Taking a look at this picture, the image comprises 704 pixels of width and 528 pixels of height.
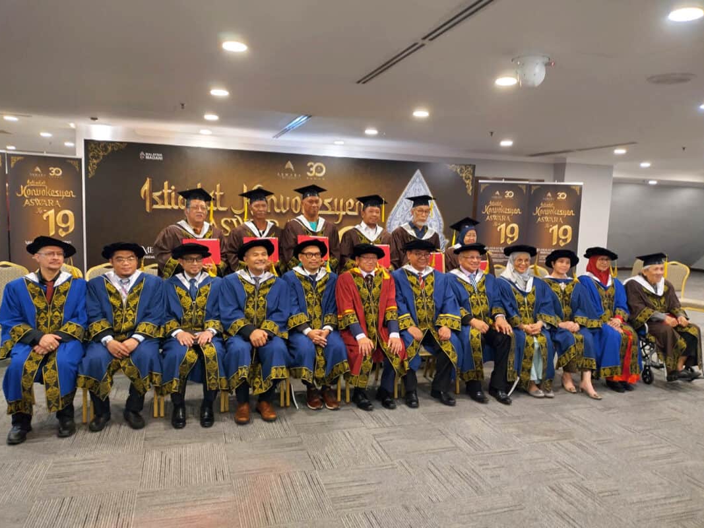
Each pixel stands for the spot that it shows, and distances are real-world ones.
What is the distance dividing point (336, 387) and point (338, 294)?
795 millimetres

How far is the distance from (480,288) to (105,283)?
2917 mm

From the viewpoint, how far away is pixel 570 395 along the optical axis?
407cm

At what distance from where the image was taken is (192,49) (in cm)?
335

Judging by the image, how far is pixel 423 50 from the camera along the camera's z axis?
10.7ft

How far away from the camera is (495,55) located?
3321 mm

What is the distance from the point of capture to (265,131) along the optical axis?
729cm

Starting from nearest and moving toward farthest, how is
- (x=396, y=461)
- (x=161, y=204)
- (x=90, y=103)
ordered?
(x=396, y=461), (x=90, y=103), (x=161, y=204)

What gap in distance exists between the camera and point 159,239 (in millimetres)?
4143

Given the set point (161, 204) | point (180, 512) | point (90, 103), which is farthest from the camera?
point (161, 204)

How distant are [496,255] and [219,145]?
497 centimetres

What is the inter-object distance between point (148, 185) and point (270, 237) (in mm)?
3342

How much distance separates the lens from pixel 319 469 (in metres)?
2.74

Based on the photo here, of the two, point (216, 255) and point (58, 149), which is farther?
point (58, 149)

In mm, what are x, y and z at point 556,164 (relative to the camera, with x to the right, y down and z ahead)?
(4056, -1970, 9503)

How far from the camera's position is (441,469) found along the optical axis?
9.11 ft

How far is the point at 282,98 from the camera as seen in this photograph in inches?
188

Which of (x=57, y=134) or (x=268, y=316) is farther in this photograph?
(x=57, y=134)

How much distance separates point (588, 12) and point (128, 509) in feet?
11.3

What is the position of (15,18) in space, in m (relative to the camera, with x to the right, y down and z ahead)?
(-2.01, -1.46, 2.85)

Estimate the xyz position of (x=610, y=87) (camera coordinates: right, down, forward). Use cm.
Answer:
(216, -148, 401)

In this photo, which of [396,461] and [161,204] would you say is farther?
[161,204]

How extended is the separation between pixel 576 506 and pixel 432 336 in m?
1.64
